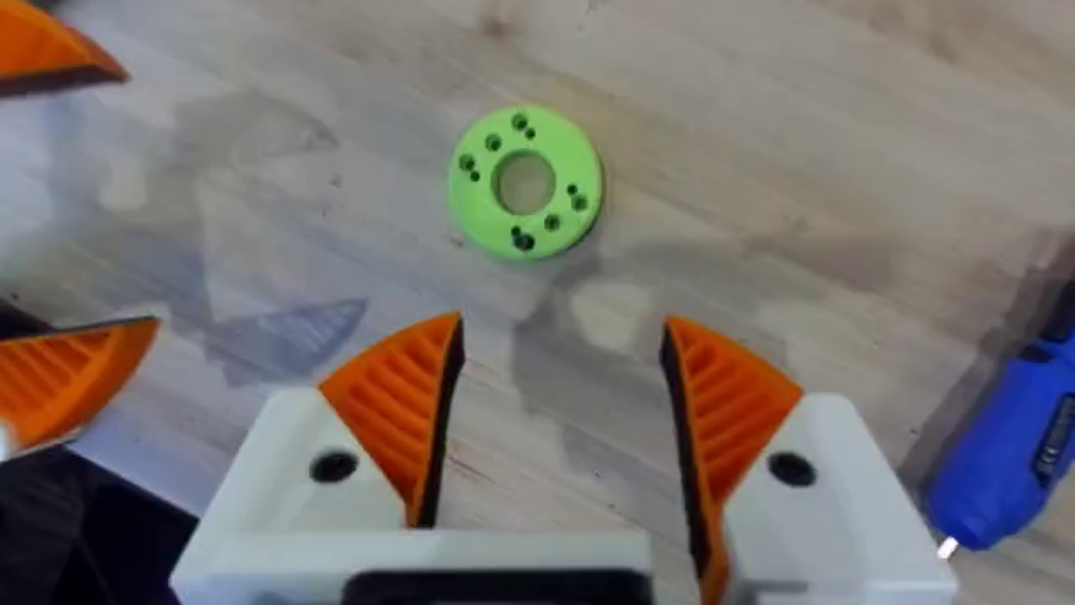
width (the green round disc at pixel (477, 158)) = 9 cm
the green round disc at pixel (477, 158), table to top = 2 cm
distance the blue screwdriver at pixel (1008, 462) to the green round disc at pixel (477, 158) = 33 cm
